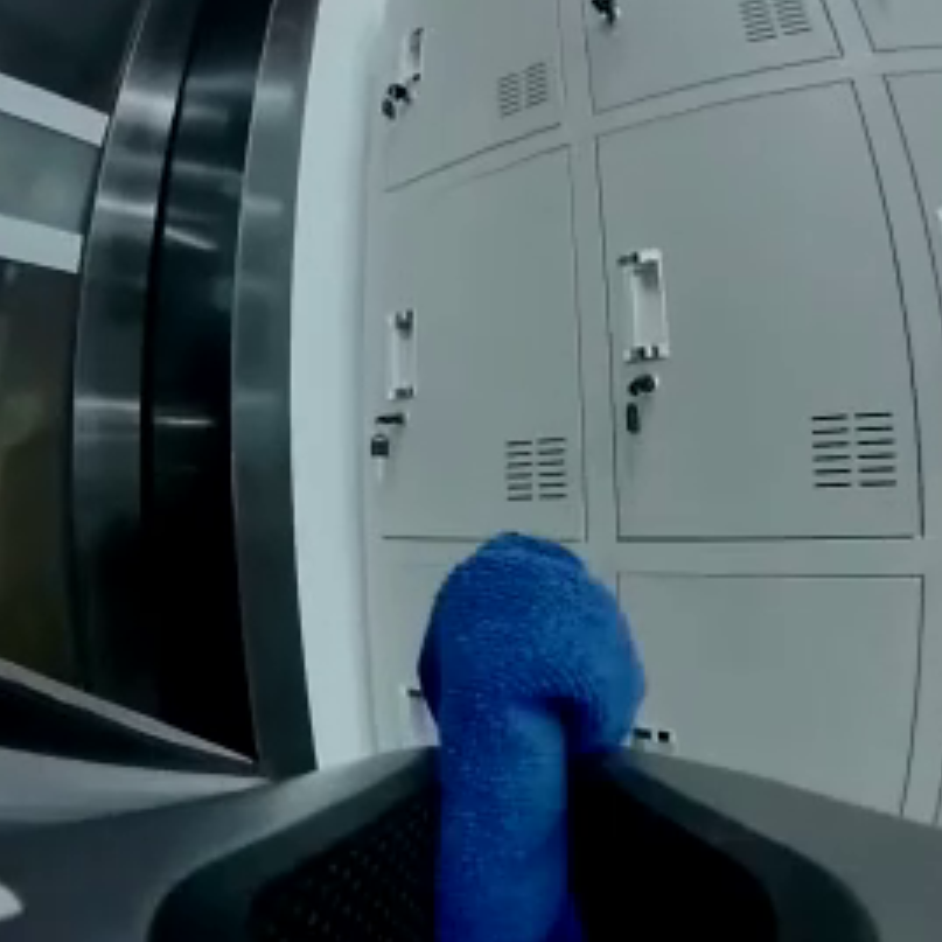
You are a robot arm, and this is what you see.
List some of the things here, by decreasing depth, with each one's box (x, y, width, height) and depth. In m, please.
gray metal locker: [368, 546, 105, 203]; 0.610 m
gray metal locker: [364, 151, 221, 388]; 0.565 m
gray metal locker: [599, 84, 322, 455]; 0.429 m
gray metal locker: [620, 574, 301, 238]; 0.405 m

